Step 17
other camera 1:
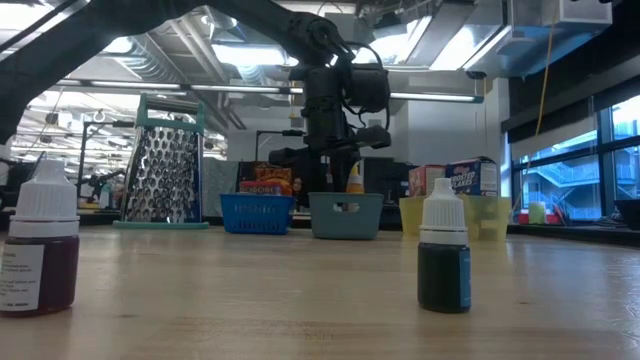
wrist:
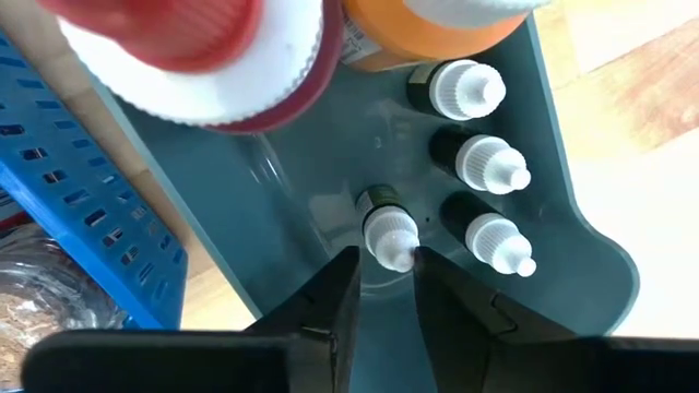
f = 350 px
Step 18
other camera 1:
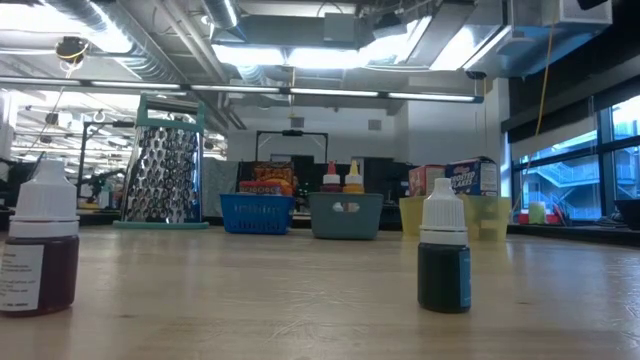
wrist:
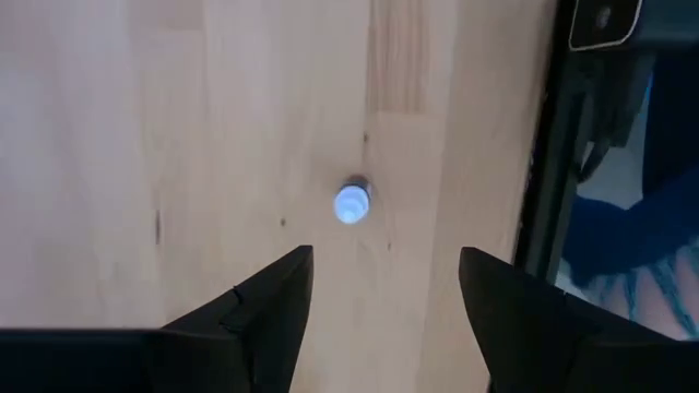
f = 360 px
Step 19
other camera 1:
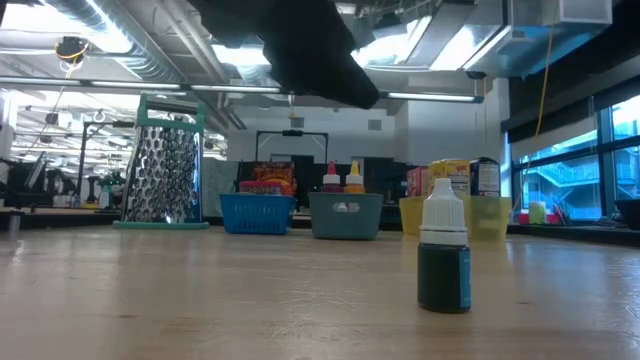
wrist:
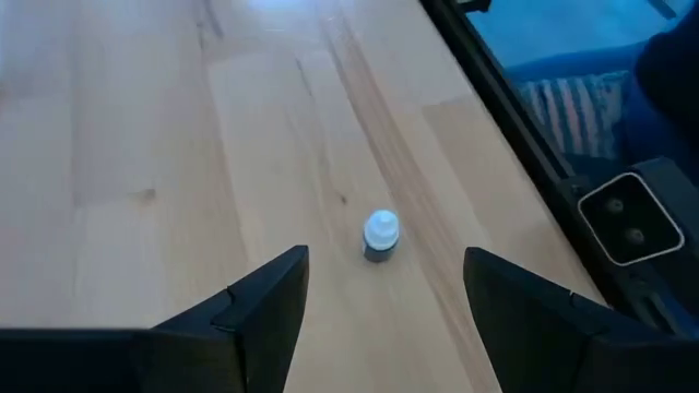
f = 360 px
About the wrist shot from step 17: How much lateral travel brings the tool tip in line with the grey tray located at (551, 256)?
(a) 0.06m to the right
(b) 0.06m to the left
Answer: a
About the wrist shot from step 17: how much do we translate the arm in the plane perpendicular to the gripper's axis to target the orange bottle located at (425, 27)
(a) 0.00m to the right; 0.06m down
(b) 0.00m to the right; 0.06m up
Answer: b
